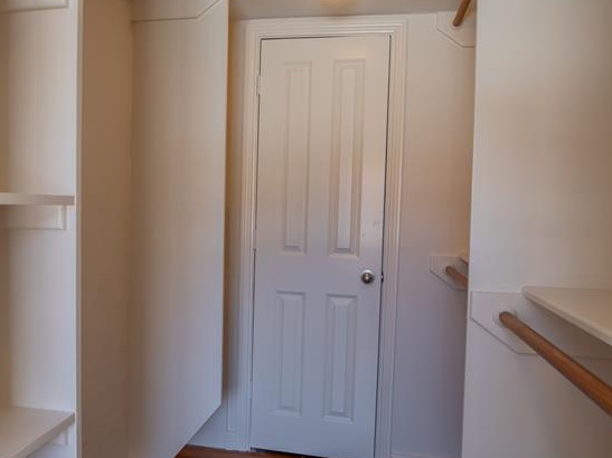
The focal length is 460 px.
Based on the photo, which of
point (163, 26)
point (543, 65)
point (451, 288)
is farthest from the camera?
point (451, 288)

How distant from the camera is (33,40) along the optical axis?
0.93 meters

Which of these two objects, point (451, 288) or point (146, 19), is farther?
point (451, 288)

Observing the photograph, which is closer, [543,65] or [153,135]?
[543,65]

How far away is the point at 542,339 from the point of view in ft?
3.46

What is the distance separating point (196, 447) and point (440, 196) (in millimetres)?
1818

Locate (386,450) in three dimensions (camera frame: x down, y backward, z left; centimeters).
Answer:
(111, -234, -39)

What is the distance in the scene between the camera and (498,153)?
1255mm

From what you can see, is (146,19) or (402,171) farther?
(402,171)

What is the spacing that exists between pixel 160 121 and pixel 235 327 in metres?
1.14

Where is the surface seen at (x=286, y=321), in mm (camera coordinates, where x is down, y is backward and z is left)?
(478, -2384, 110)

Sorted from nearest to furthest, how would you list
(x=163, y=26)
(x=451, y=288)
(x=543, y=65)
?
1. (x=543, y=65)
2. (x=163, y=26)
3. (x=451, y=288)

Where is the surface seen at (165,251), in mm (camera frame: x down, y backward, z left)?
(99, -1948, 620)

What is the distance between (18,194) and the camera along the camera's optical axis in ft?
2.53

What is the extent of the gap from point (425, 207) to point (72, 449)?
1.81 meters

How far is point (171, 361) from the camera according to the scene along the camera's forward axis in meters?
1.95

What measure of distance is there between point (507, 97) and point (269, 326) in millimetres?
1605

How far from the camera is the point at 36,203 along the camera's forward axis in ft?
2.72

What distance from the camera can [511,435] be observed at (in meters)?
1.29

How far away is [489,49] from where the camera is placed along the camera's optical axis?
4.05 feet

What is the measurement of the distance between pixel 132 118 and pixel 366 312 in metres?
1.44

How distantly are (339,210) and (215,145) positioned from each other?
77 cm

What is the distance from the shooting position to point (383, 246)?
2312 mm
